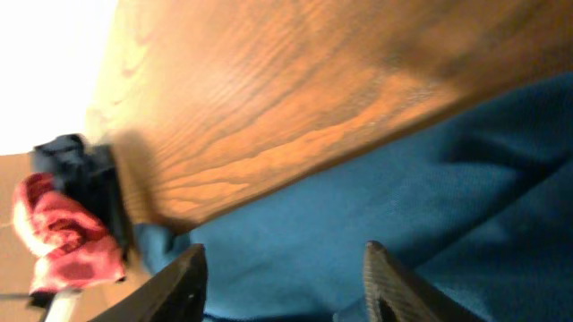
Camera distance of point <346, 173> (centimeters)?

About 16.6 cm

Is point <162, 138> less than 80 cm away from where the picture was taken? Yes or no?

Yes

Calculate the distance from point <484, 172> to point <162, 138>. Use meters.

About 0.351 m

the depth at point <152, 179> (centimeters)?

About 42.2 cm

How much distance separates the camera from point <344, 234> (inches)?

About 6.8 in

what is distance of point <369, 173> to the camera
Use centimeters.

About 15.5 cm

